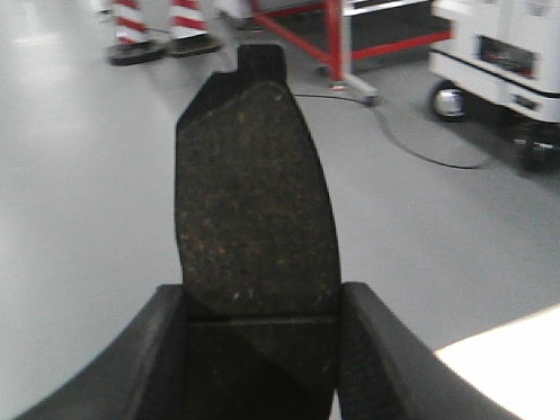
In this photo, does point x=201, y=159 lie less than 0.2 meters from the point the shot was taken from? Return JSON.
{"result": true}

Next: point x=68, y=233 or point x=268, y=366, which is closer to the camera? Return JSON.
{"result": "point x=268, y=366"}

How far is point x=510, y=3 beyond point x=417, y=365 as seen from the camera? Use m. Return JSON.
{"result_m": 1.87}

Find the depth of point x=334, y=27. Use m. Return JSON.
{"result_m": 2.79}

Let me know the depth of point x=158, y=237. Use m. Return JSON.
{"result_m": 1.96}

